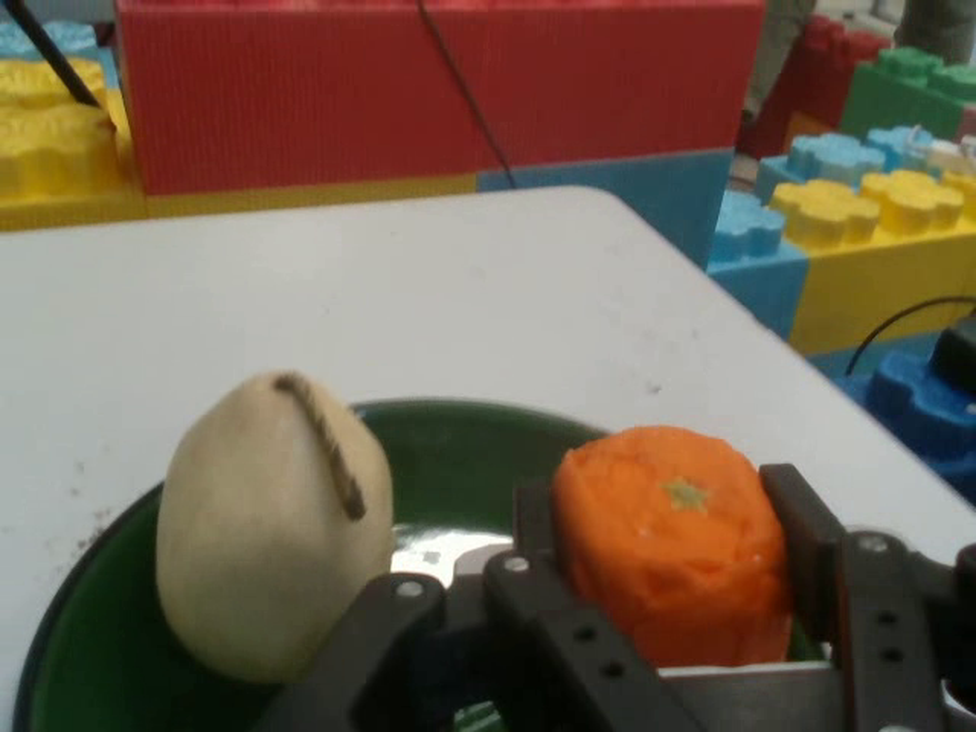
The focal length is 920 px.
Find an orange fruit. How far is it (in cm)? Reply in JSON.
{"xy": [670, 526], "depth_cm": 16.9}
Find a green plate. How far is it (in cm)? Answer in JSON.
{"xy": [458, 458], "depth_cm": 34.7}
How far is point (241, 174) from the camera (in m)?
0.790
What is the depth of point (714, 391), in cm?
43.4
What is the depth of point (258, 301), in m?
0.468
